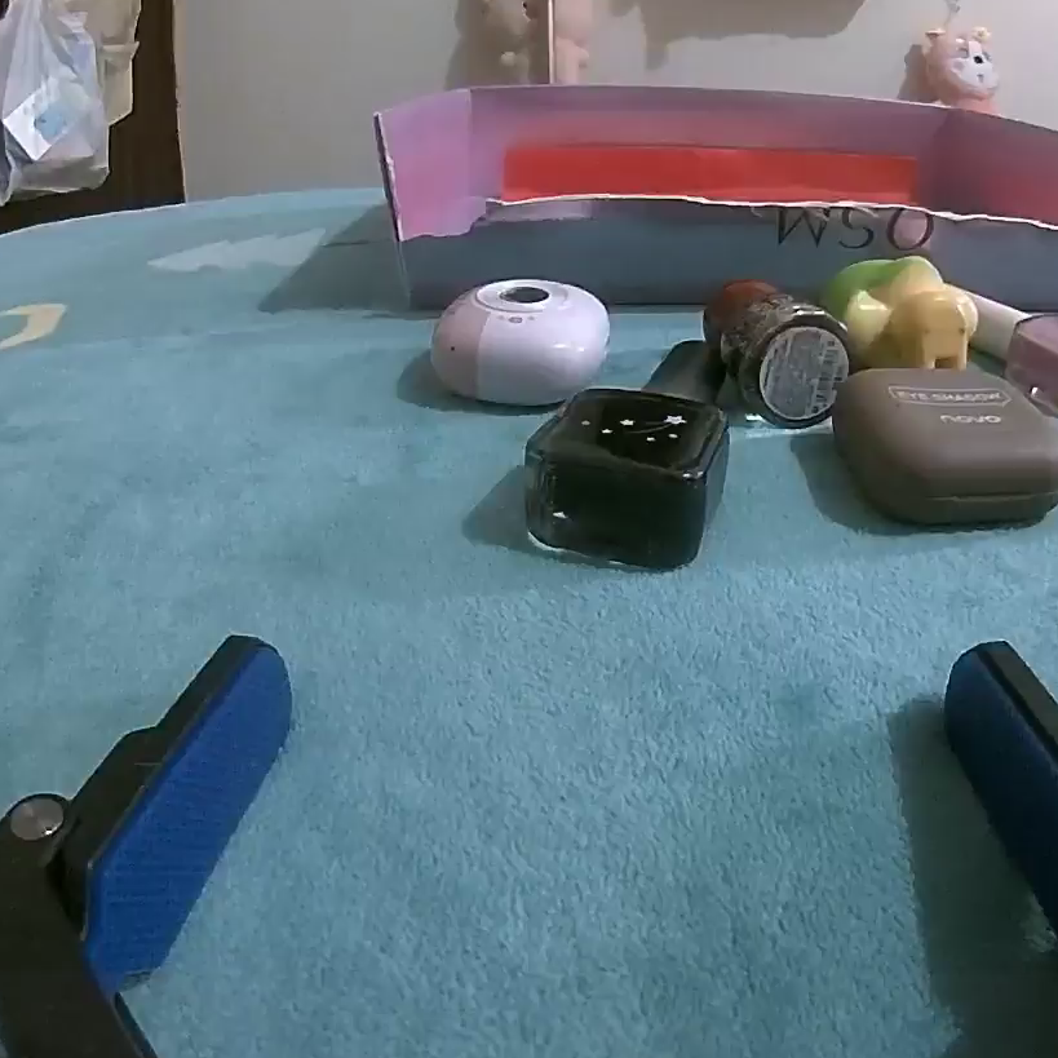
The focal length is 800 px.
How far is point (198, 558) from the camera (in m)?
0.140
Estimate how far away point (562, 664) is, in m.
0.121
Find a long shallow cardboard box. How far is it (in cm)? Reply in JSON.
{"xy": [1048, 244], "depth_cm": 26.7}
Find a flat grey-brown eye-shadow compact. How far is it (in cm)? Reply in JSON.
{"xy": [951, 445], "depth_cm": 15.1}
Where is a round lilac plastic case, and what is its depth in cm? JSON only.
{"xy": [521, 344], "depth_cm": 19.6}
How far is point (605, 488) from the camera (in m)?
0.141
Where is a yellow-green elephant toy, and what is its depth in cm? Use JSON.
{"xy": [899, 315], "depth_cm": 20.5}
